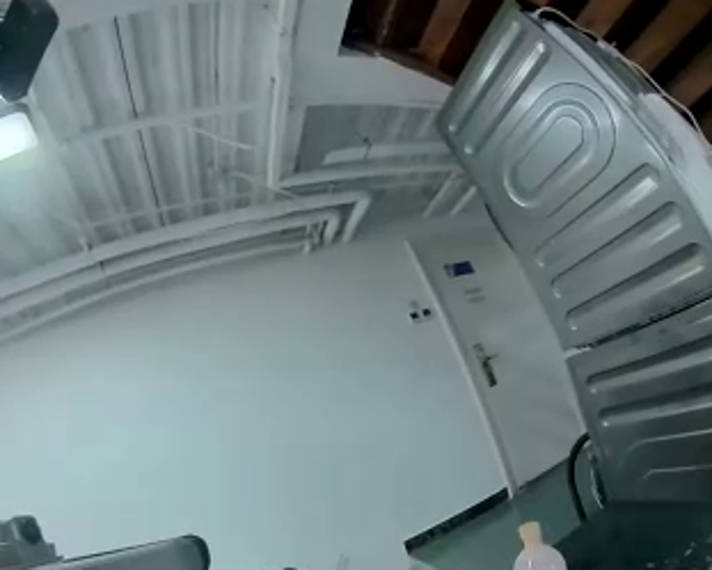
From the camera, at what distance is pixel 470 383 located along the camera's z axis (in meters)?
2.511

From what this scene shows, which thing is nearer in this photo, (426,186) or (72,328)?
(72,328)

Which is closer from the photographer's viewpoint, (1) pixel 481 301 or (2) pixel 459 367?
(2) pixel 459 367

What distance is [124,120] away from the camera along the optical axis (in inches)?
58.10

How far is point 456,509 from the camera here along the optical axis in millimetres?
2042

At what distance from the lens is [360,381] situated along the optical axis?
2249 mm

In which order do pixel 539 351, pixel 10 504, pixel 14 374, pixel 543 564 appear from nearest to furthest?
pixel 543 564 → pixel 10 504 → pixel 14 374 → pixel 539 351

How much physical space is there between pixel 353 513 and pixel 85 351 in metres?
2.048

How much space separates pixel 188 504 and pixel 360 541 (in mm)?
1105

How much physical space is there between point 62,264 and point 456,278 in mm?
2804

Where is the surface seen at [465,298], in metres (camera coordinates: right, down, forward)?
(0.888, 0.089, 2.866)

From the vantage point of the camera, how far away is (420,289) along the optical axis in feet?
9.056

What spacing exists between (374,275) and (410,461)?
1.364 metres

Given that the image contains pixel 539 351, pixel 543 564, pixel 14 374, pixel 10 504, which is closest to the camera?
pixel 543 564

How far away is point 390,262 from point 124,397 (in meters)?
2.140

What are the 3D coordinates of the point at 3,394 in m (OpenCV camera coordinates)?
(-2.274, 0.547, 1.460)

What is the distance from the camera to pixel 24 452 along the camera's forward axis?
53.03 inches

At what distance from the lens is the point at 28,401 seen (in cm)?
150.3

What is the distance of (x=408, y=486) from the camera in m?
2.014

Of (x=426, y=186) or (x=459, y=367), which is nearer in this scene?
(x=459, y=367)

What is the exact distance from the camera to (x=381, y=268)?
273.5 centimetres

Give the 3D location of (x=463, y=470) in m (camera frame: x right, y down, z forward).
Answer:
(0.806, 1.238, 2.185)

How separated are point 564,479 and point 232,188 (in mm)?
3096
